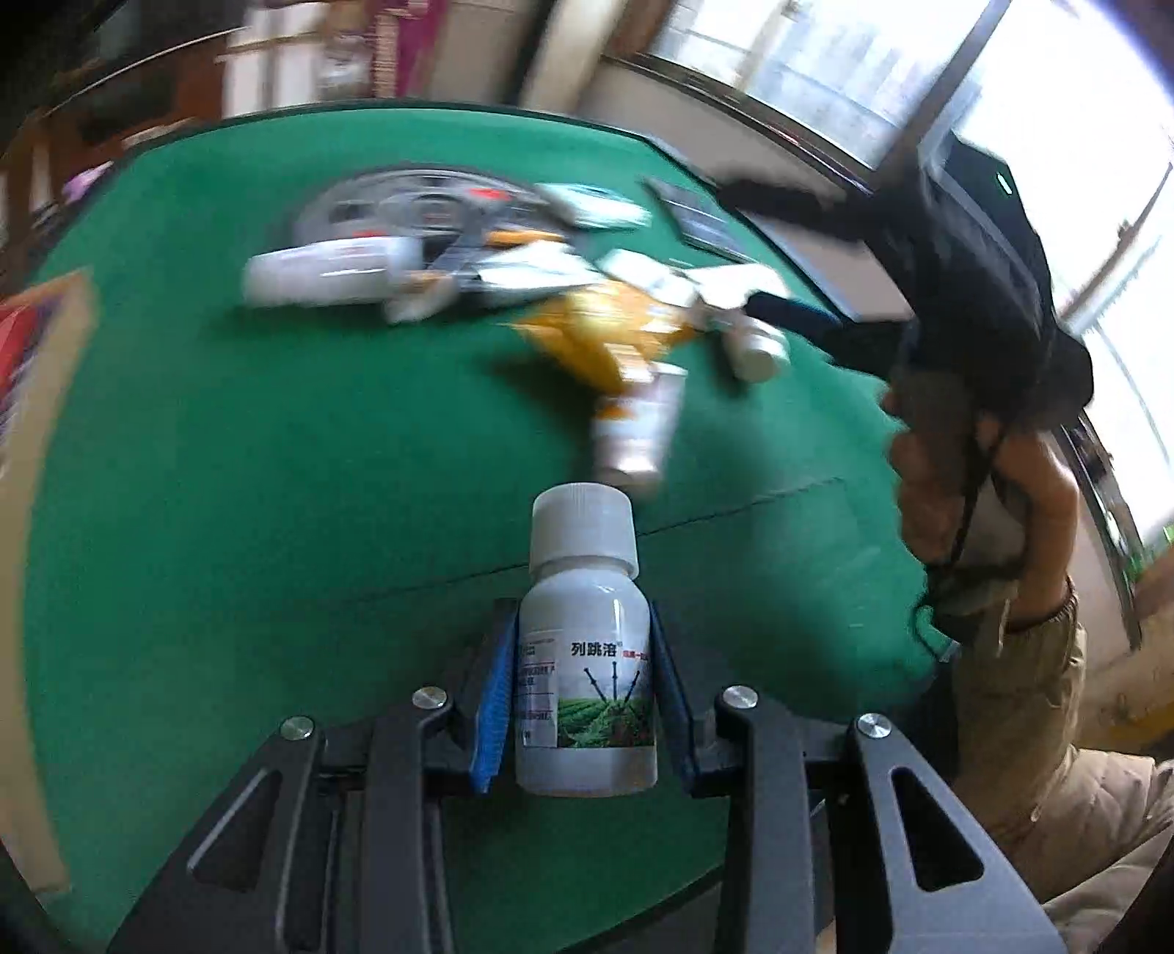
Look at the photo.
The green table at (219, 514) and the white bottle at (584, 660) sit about 14 cm from each other.
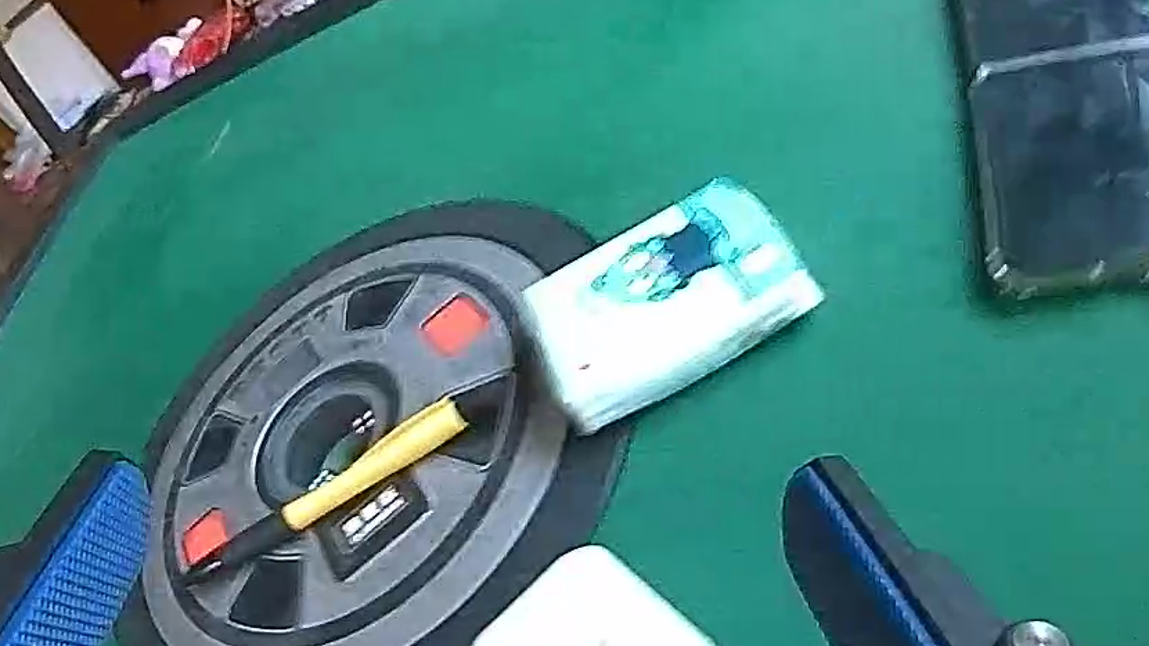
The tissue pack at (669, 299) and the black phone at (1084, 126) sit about 14 cm from each other.
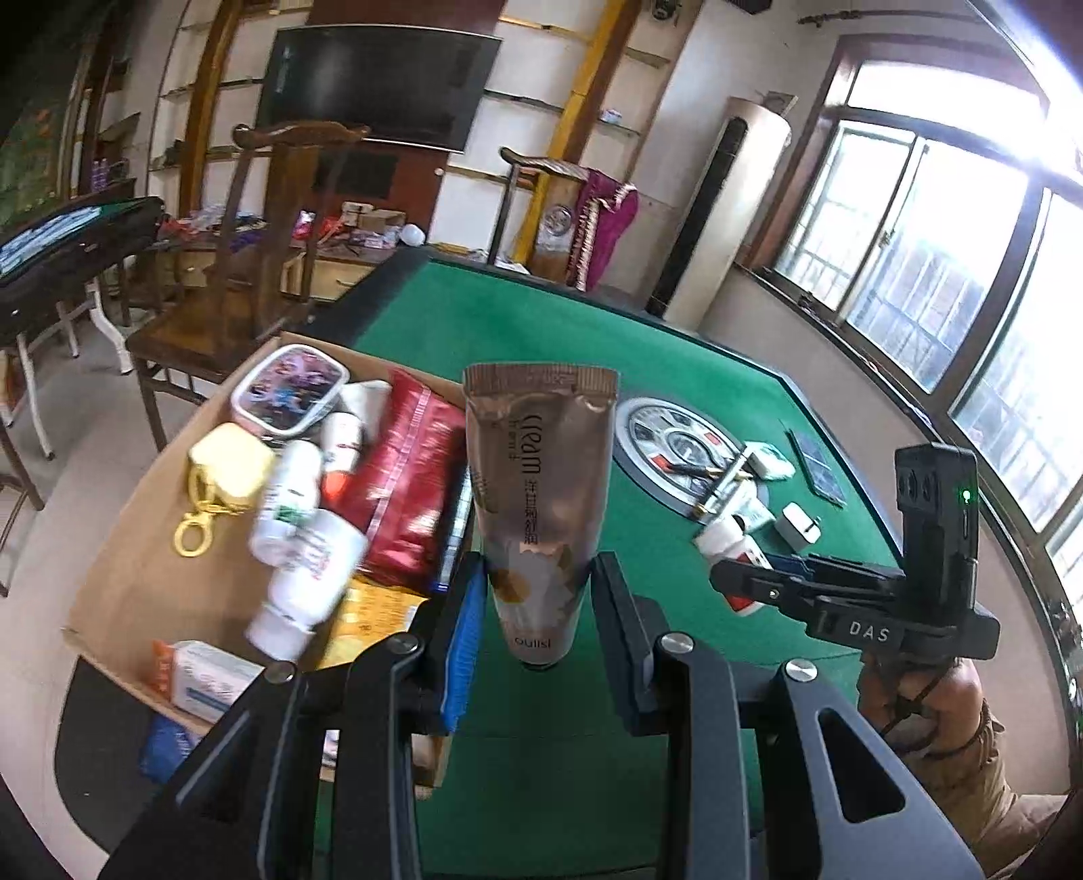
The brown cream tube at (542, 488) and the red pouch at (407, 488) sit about 17 cm from each other.
